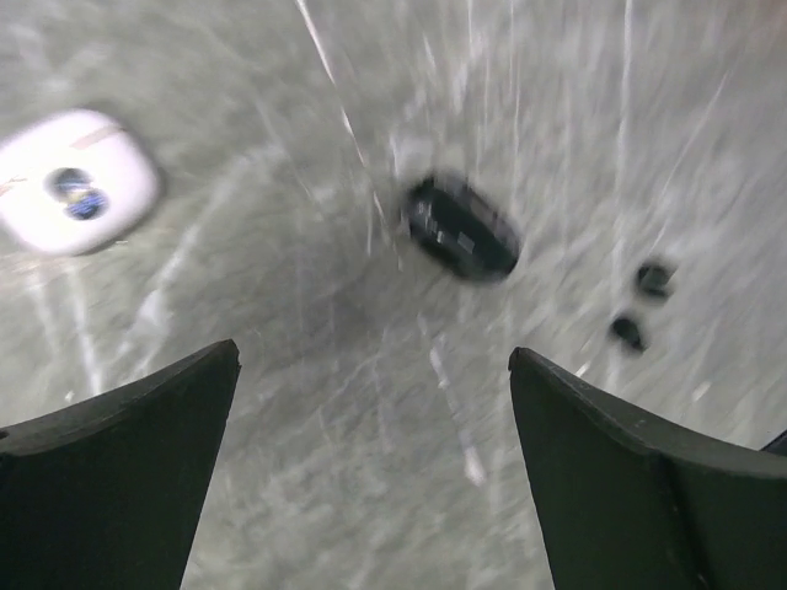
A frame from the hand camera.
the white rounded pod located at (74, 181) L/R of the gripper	left
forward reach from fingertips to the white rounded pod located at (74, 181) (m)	0.06
